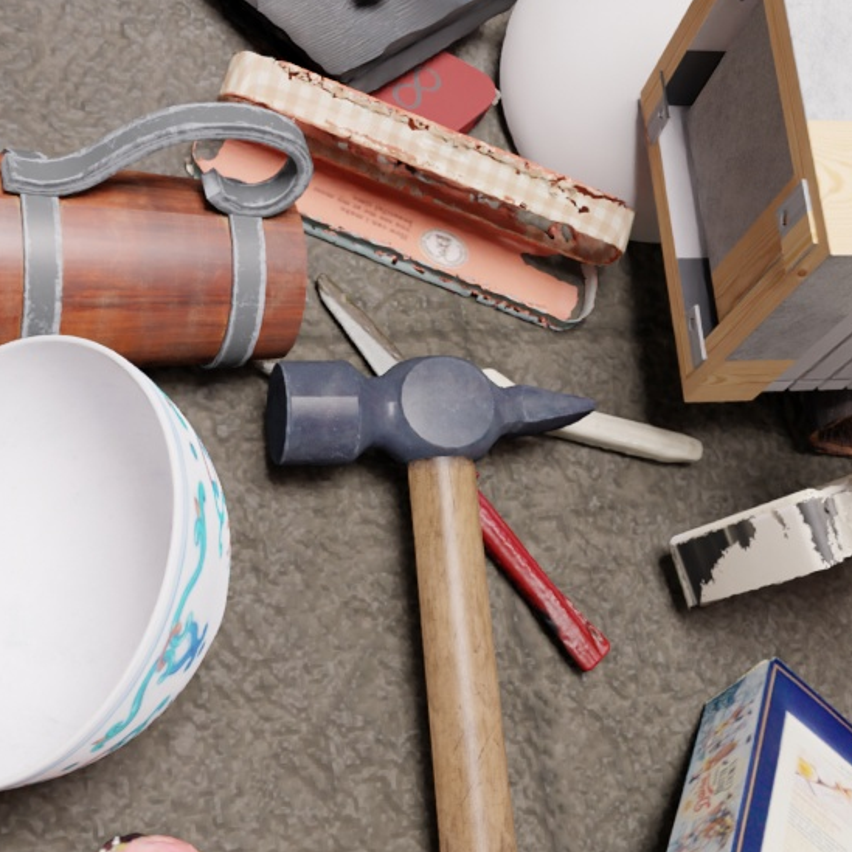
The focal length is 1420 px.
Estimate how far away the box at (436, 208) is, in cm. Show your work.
Endpoints: (220, 92), (618, 257)
Actual size ≈ 18.1 cm
Size in the image = √((618 - 220)² + (257 - 92)²) = 431 px
Distance = focal length × actual size / size in the image = 1420 × 18.1 / 431 = 59.6 cm
